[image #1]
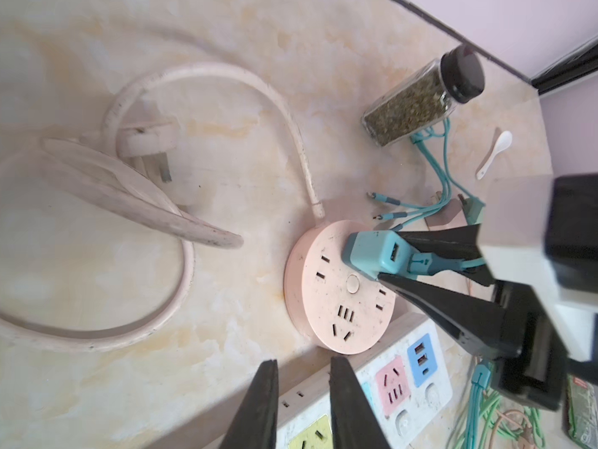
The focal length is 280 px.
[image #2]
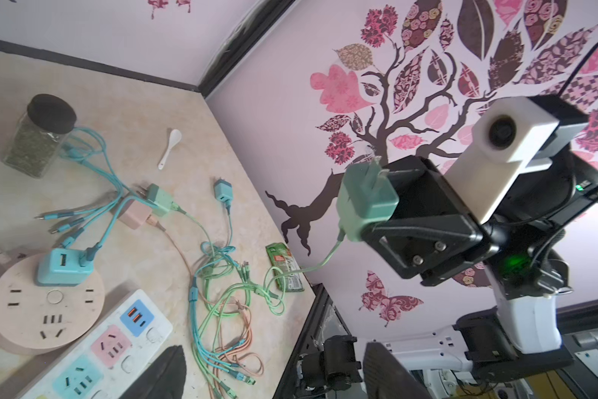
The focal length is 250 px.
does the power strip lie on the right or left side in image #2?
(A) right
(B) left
(B)
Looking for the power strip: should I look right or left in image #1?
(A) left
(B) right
(B)
